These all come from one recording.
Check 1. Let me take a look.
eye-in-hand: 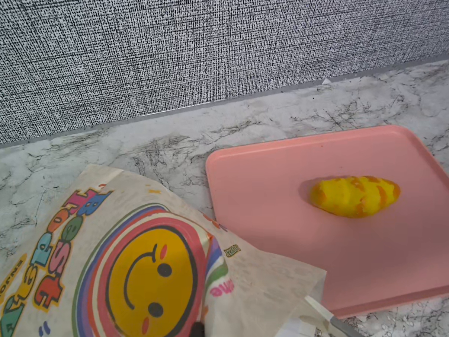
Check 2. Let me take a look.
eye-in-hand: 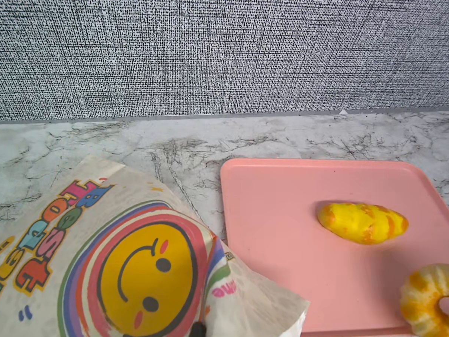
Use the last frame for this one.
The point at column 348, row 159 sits 50.8 cm from the camera.
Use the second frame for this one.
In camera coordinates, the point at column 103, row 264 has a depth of 13.5 cm.
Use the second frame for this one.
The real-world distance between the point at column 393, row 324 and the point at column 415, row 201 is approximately 22.9 cm.
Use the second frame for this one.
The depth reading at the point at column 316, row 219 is 40.1 cm.
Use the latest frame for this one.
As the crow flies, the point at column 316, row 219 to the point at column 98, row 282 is 34.7 cm.
